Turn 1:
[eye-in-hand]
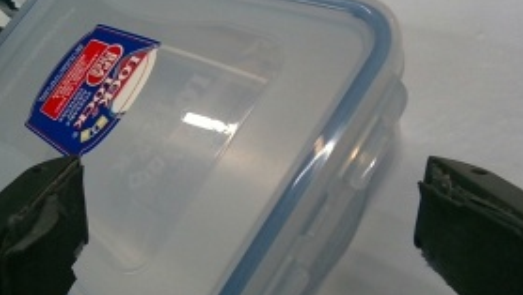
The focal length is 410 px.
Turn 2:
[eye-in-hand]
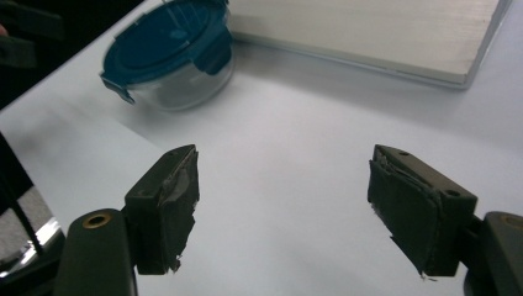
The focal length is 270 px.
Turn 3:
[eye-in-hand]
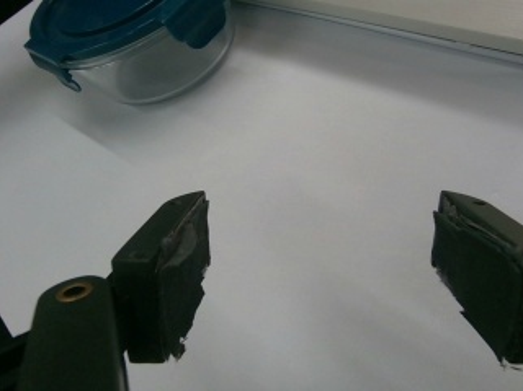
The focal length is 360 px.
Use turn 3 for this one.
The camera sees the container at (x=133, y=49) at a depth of 0.222 m.
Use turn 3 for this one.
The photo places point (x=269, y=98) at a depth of 0.247 m.
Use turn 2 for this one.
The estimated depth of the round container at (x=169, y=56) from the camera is 0.250 m.
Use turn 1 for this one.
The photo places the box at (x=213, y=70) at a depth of 0.127 m.
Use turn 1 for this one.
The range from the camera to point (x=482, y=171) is 0.091 m.
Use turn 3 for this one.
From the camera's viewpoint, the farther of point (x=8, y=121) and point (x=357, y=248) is point (x=8, y=121).
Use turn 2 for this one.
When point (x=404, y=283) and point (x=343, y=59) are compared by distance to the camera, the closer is point (x=404, y=283).
